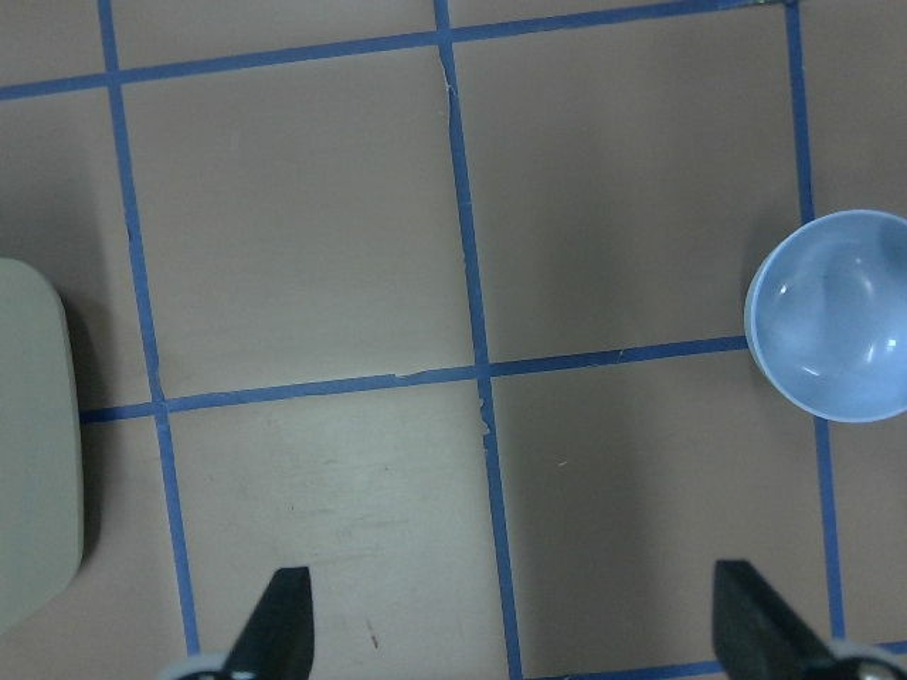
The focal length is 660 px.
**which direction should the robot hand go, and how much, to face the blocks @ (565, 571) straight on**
not in this picture

